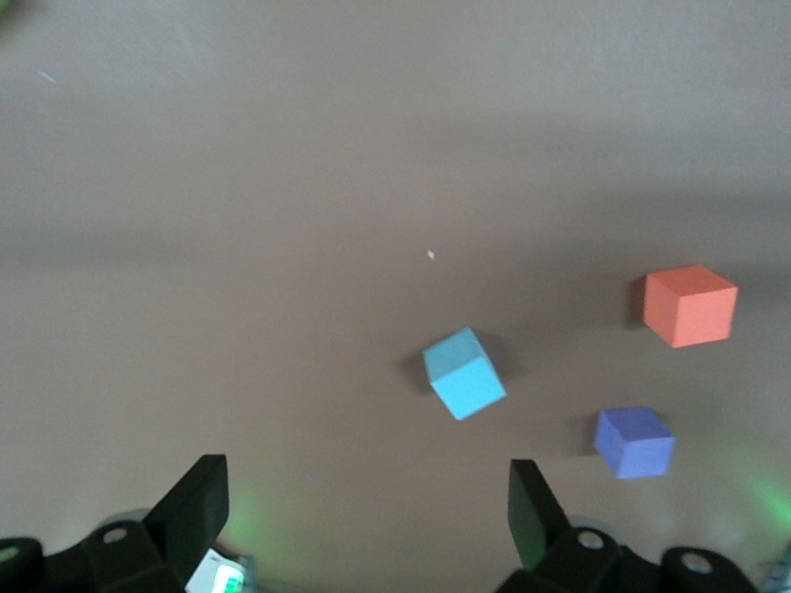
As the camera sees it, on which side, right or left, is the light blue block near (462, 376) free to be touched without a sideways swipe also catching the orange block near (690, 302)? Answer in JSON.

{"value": "left"}

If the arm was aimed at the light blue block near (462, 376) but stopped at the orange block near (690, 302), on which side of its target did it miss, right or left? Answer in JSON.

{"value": "right"}

